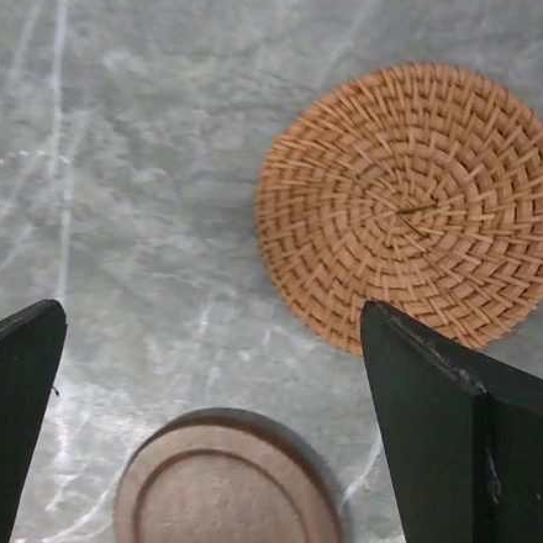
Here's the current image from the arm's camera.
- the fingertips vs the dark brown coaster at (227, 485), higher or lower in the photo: Higher.
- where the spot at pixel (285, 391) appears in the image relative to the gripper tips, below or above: Below.
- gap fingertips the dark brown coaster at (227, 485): 8.9 cm.
